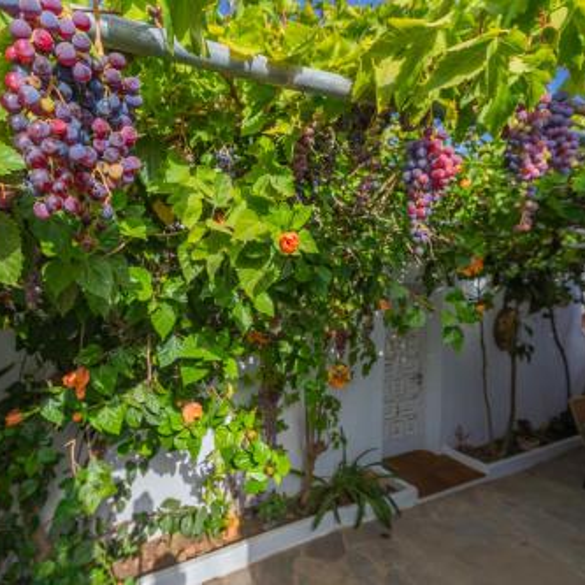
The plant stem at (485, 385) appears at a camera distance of 3.57 meters.
